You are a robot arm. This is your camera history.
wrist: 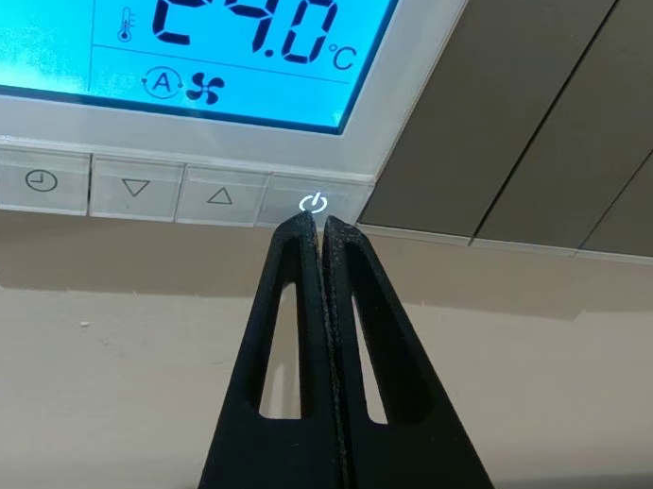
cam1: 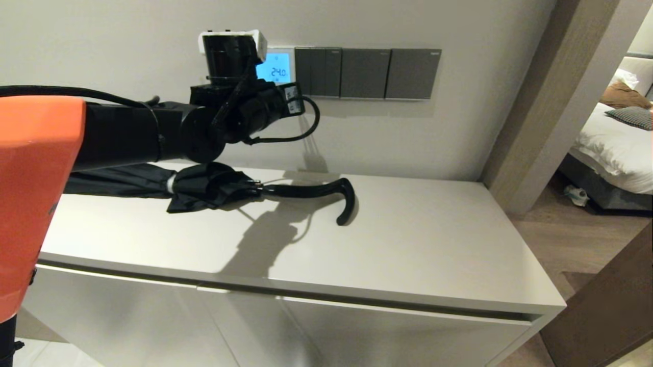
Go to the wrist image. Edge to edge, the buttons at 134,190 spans 1.6 cm.
